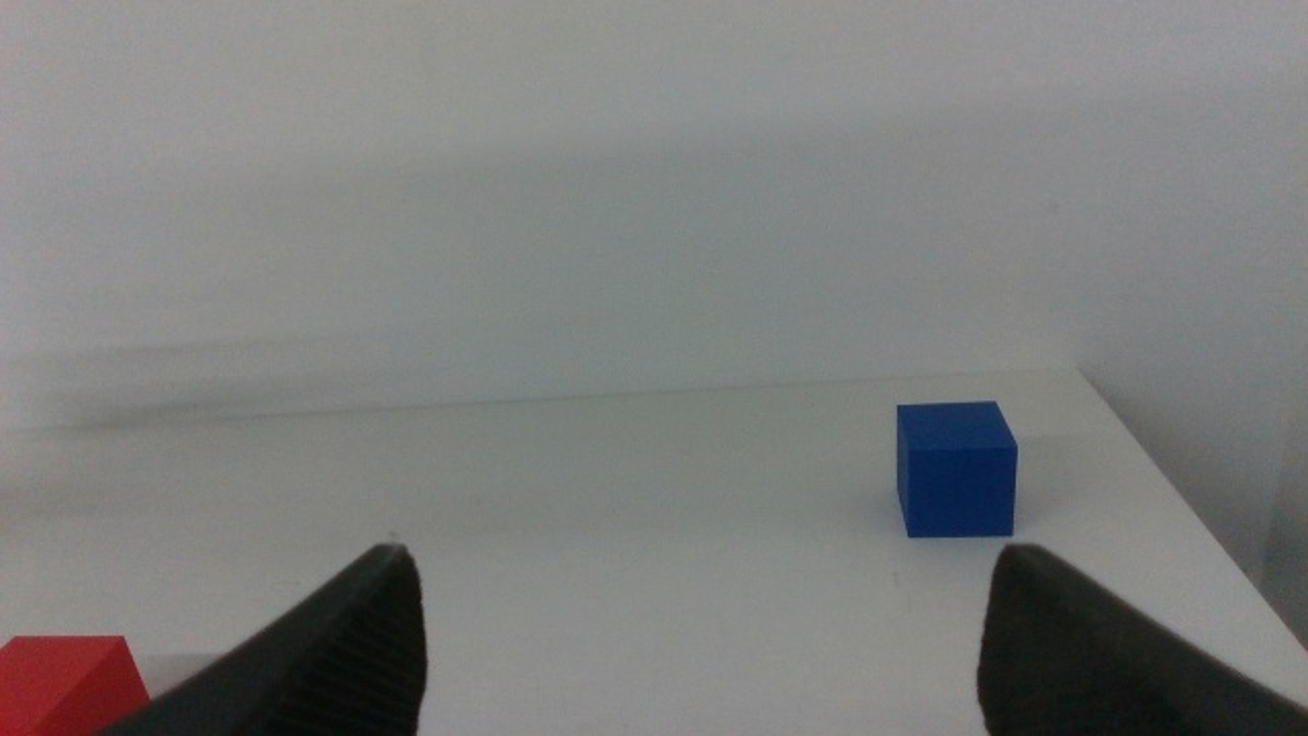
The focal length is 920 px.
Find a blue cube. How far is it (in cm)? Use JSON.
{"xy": [955, 438], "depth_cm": 44.9}
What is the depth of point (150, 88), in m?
0.619
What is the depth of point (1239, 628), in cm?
38.8
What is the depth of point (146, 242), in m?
0.663
